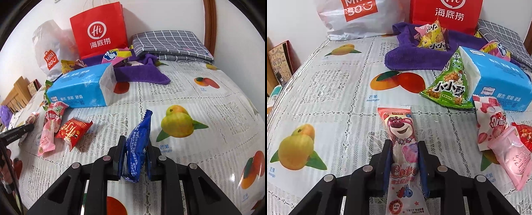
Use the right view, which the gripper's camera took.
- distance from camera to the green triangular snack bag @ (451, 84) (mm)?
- Estimated at 141 millimeters.
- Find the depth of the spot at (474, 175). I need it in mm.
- Roughly 101 millimeters from the viewpoint.
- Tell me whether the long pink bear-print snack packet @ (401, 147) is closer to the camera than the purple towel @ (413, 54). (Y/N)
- Y
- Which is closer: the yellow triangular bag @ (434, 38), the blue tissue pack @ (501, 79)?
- The blue tissue pack.
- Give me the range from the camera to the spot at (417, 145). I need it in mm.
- Depth: 105 millimeters.
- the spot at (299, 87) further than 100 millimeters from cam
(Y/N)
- Y
